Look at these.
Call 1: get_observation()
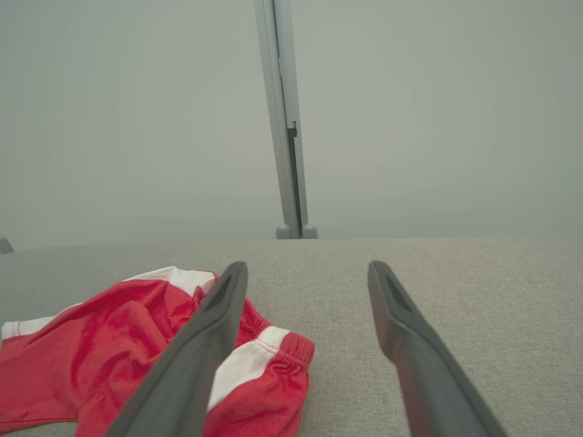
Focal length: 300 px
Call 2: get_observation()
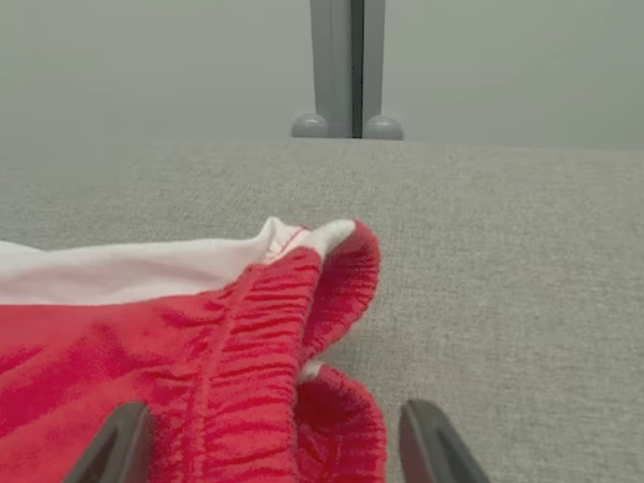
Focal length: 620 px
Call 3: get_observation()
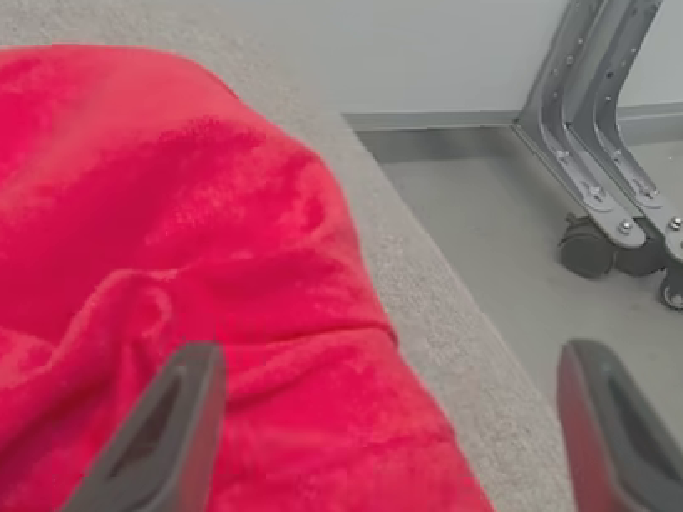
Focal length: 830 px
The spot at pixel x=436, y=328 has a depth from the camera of 22 cm.
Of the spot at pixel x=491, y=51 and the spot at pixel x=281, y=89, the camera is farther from the spot at pixel x=491, y=51.
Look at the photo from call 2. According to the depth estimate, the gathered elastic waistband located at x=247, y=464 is 9 cm from the camera.
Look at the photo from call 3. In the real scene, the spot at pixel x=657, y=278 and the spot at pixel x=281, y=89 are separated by 69 cm, point to point.
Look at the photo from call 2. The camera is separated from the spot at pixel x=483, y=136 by 64 cm.
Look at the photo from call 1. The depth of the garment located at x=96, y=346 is 28 cm.
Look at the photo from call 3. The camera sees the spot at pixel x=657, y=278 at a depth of 87 cm.
